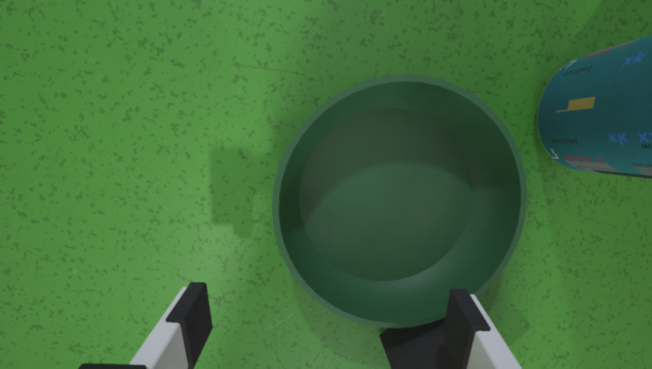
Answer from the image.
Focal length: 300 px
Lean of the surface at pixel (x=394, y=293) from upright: 29 degrees
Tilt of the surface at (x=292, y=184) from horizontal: 60 degrees
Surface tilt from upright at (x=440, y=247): 90 degrees
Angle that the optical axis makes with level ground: 81 degrees
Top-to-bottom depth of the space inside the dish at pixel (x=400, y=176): 2.8 cm
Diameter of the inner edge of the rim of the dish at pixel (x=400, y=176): 12.0 cm
